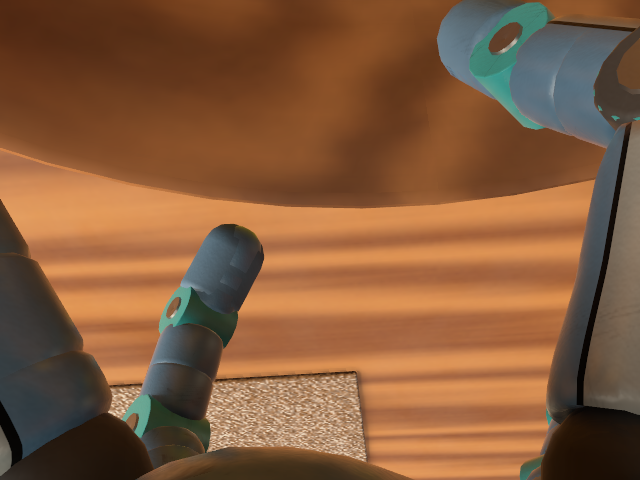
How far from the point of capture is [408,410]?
385mm

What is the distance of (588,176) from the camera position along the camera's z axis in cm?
12.8

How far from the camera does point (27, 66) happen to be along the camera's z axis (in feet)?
0.411

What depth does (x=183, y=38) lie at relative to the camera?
5.54 inches

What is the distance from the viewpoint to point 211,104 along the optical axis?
5.36 inches

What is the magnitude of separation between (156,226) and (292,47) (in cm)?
14.6

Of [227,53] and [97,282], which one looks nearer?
[227,53]

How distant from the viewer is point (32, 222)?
0.266 metres

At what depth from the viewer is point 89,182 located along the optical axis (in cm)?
24.9

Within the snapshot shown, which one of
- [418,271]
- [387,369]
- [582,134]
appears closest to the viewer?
[582,134]

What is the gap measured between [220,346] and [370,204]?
47 mm

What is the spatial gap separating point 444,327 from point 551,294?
0.059 m

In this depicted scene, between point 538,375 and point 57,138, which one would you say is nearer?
point 57,138

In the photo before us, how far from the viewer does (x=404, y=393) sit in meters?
0.370

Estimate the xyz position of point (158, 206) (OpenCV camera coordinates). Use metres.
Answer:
(-0.073, -0.015, 0.259)

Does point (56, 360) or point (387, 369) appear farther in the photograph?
point (387, 369)

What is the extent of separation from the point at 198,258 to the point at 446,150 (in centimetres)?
6.4

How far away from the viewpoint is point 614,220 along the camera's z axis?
2.13 inches

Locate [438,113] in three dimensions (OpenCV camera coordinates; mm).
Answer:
(29, -30, 139)

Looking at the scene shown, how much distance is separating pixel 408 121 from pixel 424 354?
8.91 inches

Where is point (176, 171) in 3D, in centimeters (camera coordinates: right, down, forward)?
(-3.2, -1.5, 12.8)

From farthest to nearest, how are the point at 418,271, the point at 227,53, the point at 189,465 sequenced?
1. the point at 418,271
2. the point at 227,53
3. the point at 189,465

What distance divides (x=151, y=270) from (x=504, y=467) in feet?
1.050
